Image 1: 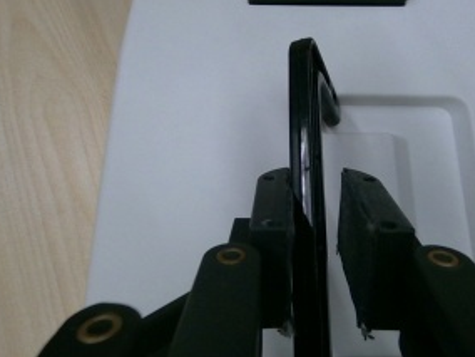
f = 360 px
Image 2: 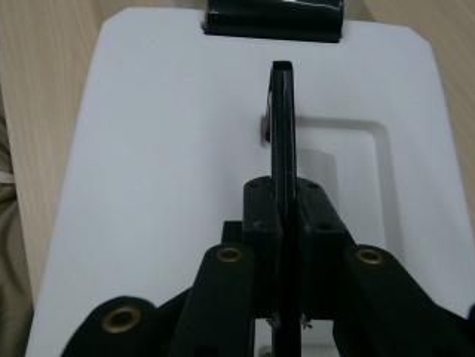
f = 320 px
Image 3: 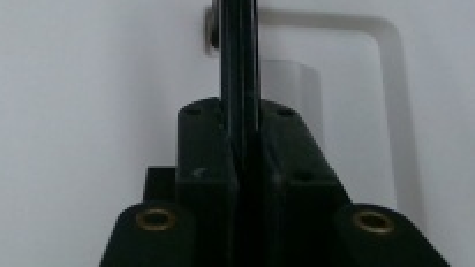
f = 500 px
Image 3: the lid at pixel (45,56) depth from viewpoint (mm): 119
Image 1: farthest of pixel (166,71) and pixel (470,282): pixel (166,71)
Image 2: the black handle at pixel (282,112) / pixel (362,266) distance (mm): 55
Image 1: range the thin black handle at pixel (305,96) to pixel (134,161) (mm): 77
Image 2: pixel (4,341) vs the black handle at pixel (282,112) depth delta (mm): 202
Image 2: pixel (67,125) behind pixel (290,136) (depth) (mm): 197
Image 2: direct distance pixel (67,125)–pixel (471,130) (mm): 395
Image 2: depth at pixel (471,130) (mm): 322
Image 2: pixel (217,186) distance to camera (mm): 122
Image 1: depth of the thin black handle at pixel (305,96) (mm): 86
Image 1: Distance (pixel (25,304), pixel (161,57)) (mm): 113
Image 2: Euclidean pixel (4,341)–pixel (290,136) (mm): 350
